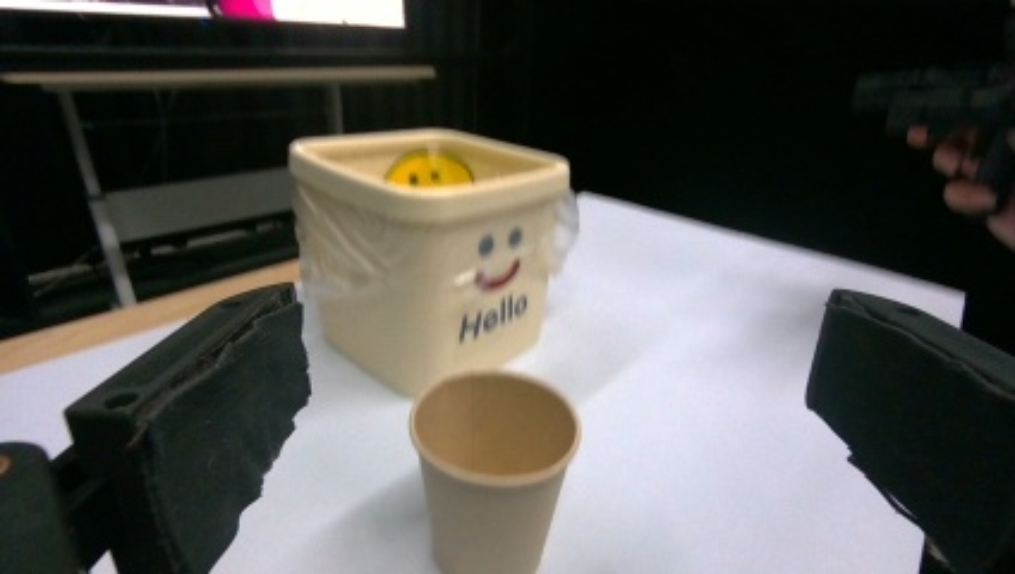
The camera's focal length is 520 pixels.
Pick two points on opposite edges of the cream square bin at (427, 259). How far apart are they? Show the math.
Physical size ≈ 18.6 cm
Opposite edges: (302, 271), (552, 249)
Size in the image = √((552 - 302)² + (271 - 249)²) = 251 px
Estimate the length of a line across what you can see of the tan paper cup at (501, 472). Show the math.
Physical size ≈ 5.5 cm
Opposite edges: (422, 472), (563, 472)
Size in the image = 563 - 422 = 141 px
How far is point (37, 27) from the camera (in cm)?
126.8
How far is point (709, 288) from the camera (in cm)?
55.0
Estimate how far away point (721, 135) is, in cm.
139.6
